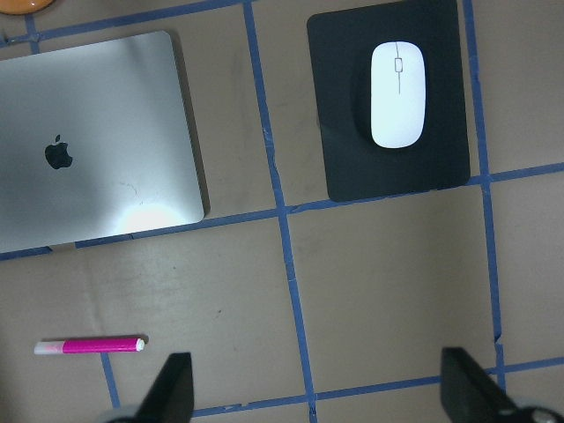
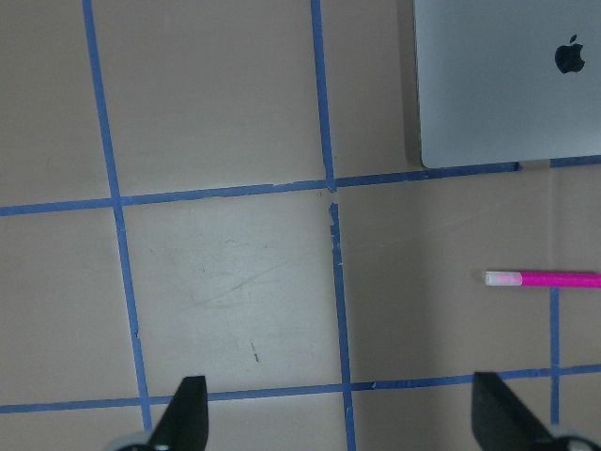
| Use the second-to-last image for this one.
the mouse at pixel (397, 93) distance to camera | 17.2 inches |
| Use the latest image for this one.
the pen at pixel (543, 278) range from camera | 18.9 inches |
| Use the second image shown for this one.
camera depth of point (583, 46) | 17.6 inches |
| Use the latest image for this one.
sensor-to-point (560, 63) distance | 17.7 inches |
